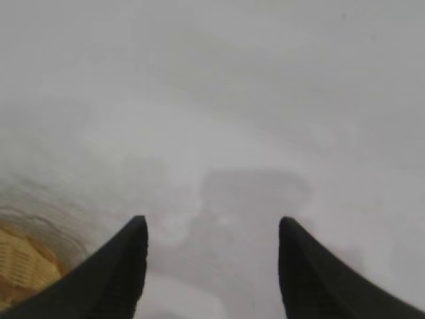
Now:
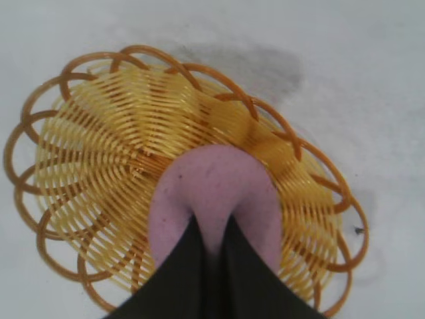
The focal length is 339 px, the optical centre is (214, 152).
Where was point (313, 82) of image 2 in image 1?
[75, 200]
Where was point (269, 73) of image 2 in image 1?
[49, 201]
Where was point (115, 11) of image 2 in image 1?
out of view
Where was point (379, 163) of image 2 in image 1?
hidden
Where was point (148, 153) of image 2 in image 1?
out of view
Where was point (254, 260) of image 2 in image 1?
on the gripper
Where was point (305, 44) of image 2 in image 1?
[67, 178]
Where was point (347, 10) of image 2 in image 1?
[90, 153]
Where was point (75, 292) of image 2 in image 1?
out of view
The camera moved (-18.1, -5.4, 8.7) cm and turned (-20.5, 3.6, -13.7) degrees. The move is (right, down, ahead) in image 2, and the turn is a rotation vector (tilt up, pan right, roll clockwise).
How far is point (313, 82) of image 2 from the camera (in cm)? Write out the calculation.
Same point in image 1: (75, 200)
Lens distortion: small
Without the rotation = (75, 200) rotated by (20.5, -3.6, 13.7) degrees = (52, 38)
Parallax in x = 52 − 313 = -261 px
Pixels from centre = 52 − 214 = -162 px
Depth = (focal length × move right − pixels from centre × move ahead) / parallax = (339 × (-18.1) − (-162) × 8.7) / (-261) = (-6135.9 − (-1409.4)) / (-261) = -4726.5 / (-261) = 18.1 cm
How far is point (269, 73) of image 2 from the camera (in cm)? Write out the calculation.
Same point in image 1: (49, 201)
Lens distortion: small
Without the rotation = (49, 201) rotated by (20.5, -3.6, 13.7) degrees = (23, 32)
Parallax in x = 23 − 269 = -246 px
Pixels from centre = 23 − 214 = -191 px
Depth = (focal length × move right − pixels from centre × move ahead) / parallax = (339 × (-18.1) − (-191) × 8.7) / (-246) = (-6135.9 − (-1661.7)) / (-246) = -4474.2 / (-246) = 18.2 cm
